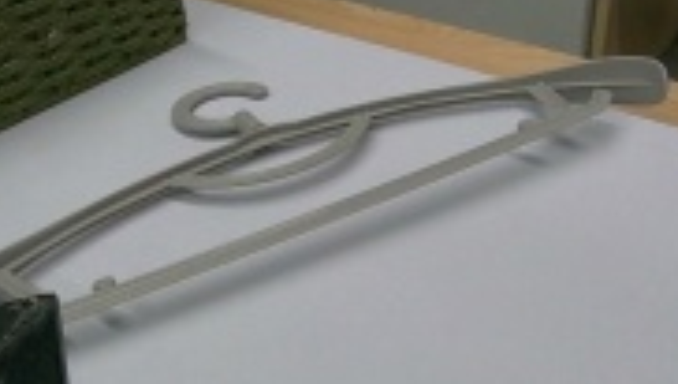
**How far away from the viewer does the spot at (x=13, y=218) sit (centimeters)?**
~42.1cm

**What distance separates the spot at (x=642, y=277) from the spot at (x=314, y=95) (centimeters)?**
~24.0cm

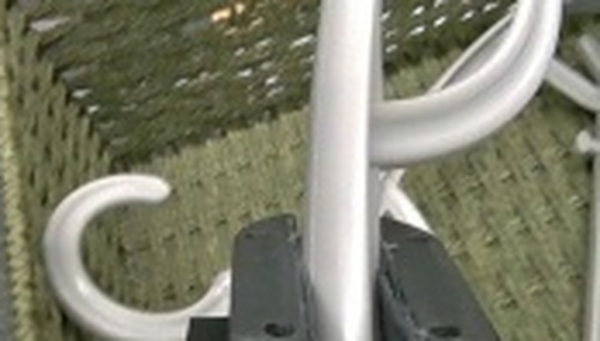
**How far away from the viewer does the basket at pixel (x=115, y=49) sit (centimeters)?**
~31.5cm

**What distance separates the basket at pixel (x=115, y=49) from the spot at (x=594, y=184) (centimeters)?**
~20.1cm

